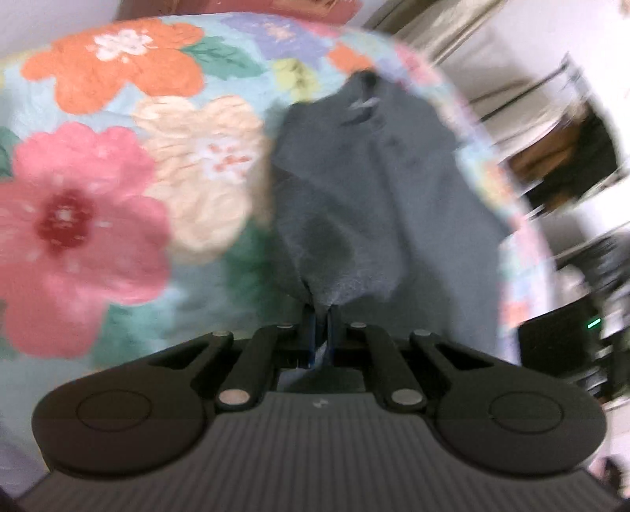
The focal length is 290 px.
### Does the dark grey buttoned sweater at (378,189) lie beyond 40 centimetres of the camera? Reply YES or NO.
NO

### If you stretched a string from the flowered bedspread at (99,205) straight to the dark grey buttoned sweater at (378,189), how long would it be in cm? Roughly is fine. Use a full sentence.
The dark grey buttoned sweater at (378,189) lies at a distance from the flowered bedspread at (99,205) of about 25 centimetres.

### What's the camera-distance offset of point (247,186) beyond point (464,425) in cm? Roughly is fine. Use a full sentence.
Relative to the camera, point (247,186) is deeper than point (464,425) by 19 centimetres.

### How far off is point (369,106) from whoever took this picture in cm? Roughly is fine. Use a full sentence.
Along the camera's viewing axis, point (369,106) is 35 centimetres out.

### Tell me the distance from the camera to the flowered bedspread at (99,205). Give it in cm. Roughly is fine. Use a full sentence.
The depth of the flowered bedspread at (99,205) is 17 centimetres.

### Guess how far point (279,295) is from the lens. Give it in cm. Roughly is fine. Use a full sentence.
From the viewpoint of this photo, point (279,295) is 22 centimetres away.

### Taking depth into account, what's the distance between point (464,425) and point (334,31) in cm? Roughly is fine. Use a full sentence.
Point (464,425) and point (334,31) sit about 58 centimetres from each other.

### Depth of point (345,35) from the viewer in cm? Roughly is fine. Use a full sentence.
Measured from the camera, point (345,35) is 45 centimetres away.

